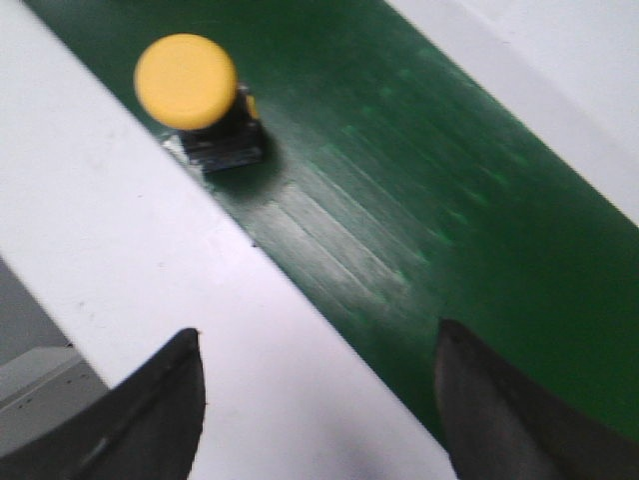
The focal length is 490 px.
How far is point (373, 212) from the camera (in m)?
0.26
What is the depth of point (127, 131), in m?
0.34
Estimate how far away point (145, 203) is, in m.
0.33
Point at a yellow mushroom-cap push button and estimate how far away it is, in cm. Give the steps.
Position in the image: (190, 89)
Opposite edges: (165, 125), (238, 82)
Size in pixels = sqrt((238 - 165)^2 + (125 - 82)^2) = 85 px
Physical size: about 2.7 cm
Depth = focal length * physical size / size in pixels = 490 * 2.7 / 85 = 15.6 cm
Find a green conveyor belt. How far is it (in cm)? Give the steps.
Position in the image: (404, 200)
Opposite edges: (283, 268), (476, 85)
Size in pixels = sqrt((476 - 283)^2 + (268 - 85)^2) = 266 px
Physical size: about 14.2 cm
Depth = focal length * physical size / size in pixels = 490 * 14.2 / 266 = 26.2 cm
